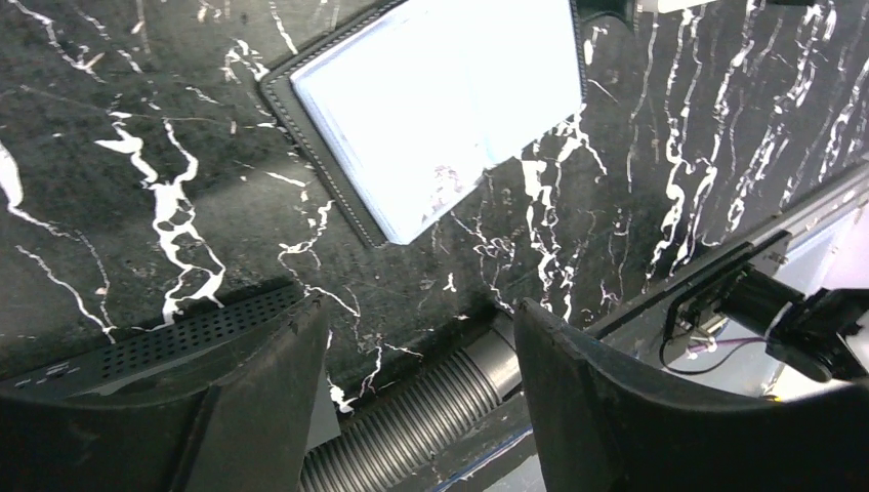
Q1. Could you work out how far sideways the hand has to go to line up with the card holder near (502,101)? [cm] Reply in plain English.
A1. For the fingers to line up with the card holder, the hand should shift 4.1cm right.

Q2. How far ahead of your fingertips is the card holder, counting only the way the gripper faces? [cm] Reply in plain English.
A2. Counting only the direction the gripper points, the card holder is ahead of the jaw tips by 12.1cm.

